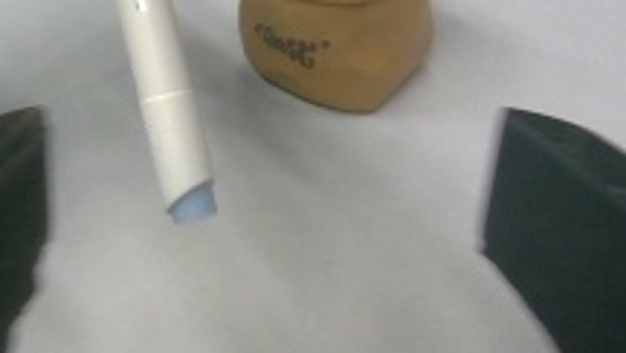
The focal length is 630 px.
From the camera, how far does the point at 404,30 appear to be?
0.253m

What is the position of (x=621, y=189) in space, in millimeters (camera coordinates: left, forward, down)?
(-35, 80, 1)

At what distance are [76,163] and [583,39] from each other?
0.233m

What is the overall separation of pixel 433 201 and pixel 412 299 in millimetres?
42

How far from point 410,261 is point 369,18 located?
0.089 m

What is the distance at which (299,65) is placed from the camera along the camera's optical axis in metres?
0.262

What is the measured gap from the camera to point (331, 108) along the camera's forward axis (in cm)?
27.9

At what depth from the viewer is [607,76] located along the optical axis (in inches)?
11.17

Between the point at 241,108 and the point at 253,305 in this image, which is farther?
the point at 241,108

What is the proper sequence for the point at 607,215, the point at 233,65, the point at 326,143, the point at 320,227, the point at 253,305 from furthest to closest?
the point at 233,65
the point at 326,143
the point at 320,227
the point at 253,305
the point at 607,215

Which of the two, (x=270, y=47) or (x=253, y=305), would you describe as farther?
(x=270, y=47)

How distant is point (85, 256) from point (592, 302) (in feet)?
0.631

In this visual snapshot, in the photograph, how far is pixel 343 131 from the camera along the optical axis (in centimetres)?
27.0

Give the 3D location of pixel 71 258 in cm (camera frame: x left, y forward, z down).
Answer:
(9.2, 23.2, 3.2)

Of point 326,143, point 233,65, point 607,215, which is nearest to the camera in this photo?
point 607,215

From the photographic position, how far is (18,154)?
7.6 cm

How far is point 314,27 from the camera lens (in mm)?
243

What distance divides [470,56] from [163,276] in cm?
17.0

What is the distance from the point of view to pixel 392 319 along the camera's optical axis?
0.701ft

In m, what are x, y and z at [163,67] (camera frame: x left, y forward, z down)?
(0.031, 0.129, -0.023)

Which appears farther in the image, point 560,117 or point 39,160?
point 560,117

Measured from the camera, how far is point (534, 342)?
8.18 inches
